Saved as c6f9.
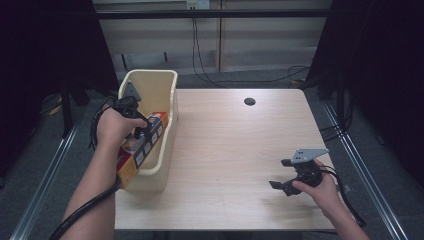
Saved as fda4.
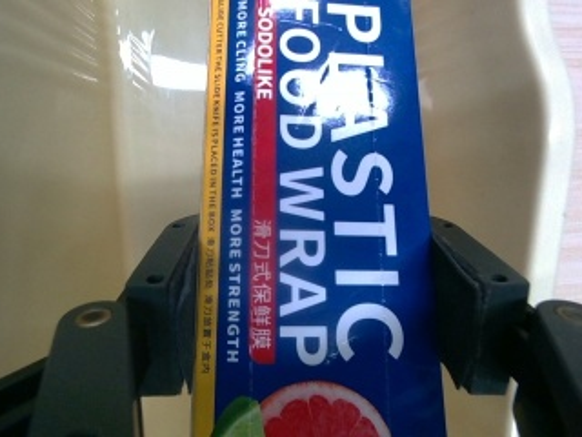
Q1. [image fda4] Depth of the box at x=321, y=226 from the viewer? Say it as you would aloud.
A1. nine centimetres

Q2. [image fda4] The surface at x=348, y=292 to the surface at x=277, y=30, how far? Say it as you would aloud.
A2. seven centimetres

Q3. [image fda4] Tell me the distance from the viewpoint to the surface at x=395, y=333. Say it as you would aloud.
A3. nine centimetres

